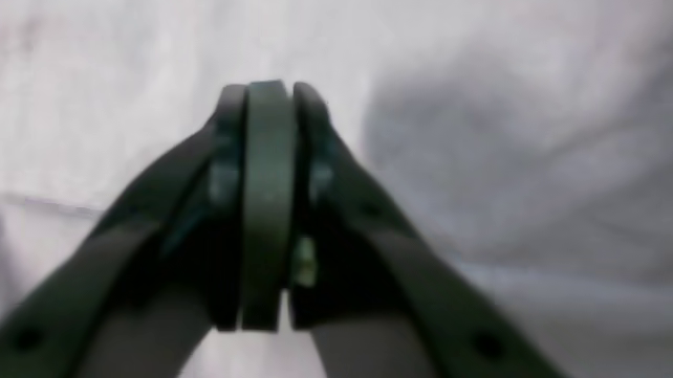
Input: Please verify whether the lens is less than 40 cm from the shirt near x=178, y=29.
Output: Yes
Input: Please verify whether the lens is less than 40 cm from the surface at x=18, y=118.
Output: Yes
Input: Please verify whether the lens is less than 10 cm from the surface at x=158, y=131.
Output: No
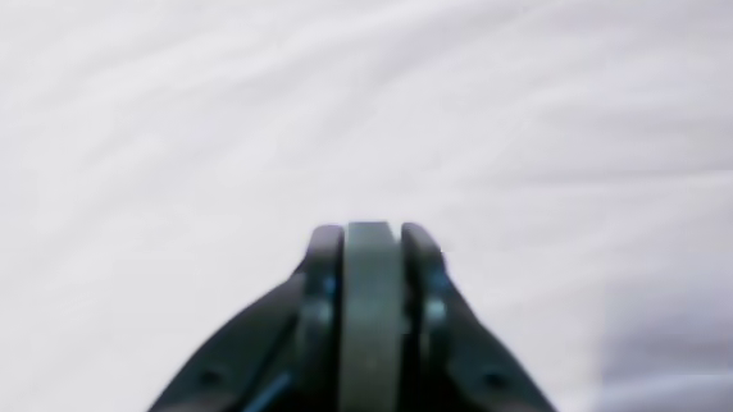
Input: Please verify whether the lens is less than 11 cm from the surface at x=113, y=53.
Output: No
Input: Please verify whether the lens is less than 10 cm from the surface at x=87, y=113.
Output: No
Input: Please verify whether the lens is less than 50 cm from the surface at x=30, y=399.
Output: Yes
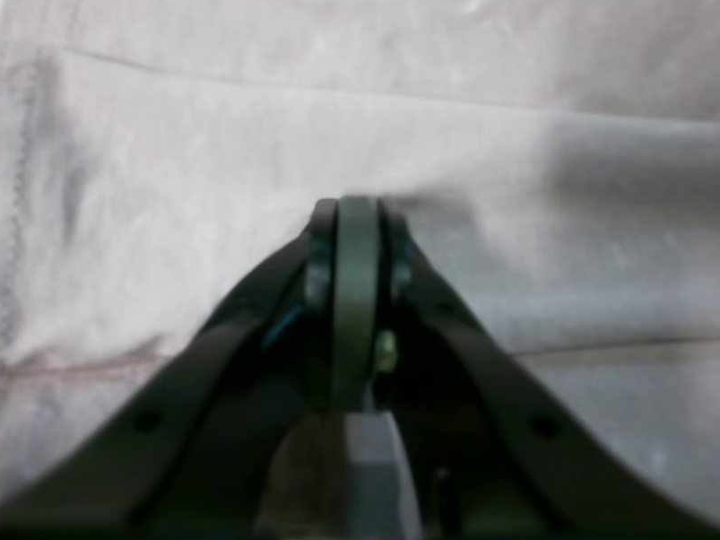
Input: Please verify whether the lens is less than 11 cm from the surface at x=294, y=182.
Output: No
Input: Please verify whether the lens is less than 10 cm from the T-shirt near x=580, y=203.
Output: No
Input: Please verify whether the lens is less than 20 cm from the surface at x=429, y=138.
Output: Yes
